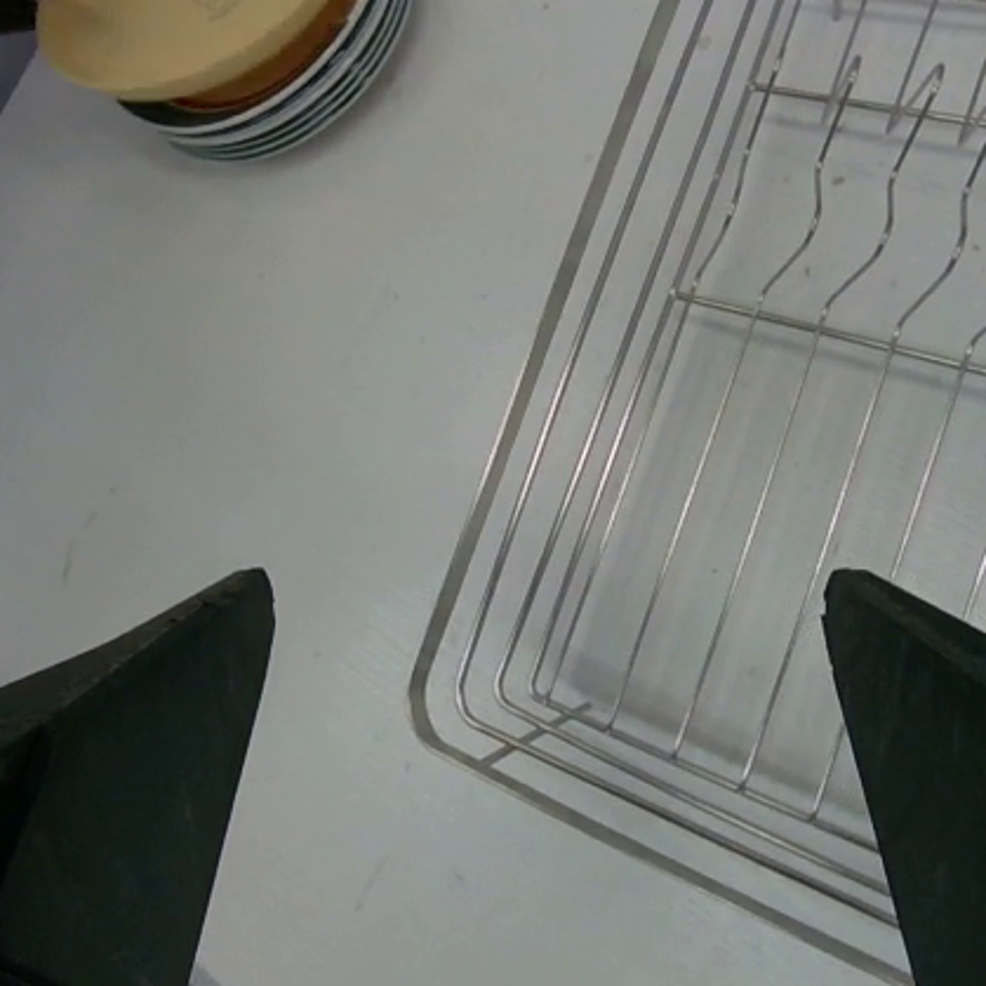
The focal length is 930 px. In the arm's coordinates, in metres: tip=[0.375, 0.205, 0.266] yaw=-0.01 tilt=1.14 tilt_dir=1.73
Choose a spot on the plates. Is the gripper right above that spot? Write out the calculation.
Plates: at (292, 111)
Where the gripper would land: (761, 663)
Error right in the picture ≈ -0.227 m
Error up in the picture ≈ 0.297 m
Picture right, in the arm's axes = (cos(yaw), sin(yaw)) = (cos(-0.01), sin(-0.01)) = (1.000, -0.010)
Picture up, in the arm's axes = (-sin(yaw), cos(yaw)) = (0.010, 1.000)
Move = error right · picture right + error up · picture up = -0.227 · (1.000, -0.010) + 0.297 · (0.010, 1.000) = (-0.224, 0.299) m
Goal = tip + move = (0.375, 0.205) + (-0.224, 0.299) = (0.151, 0.504) m
Length of the move = √((-0.224)² + 0.299²) = 0.374 m
Lined up (within 0.02 m)? 0.374 ≥ 0.02, so no
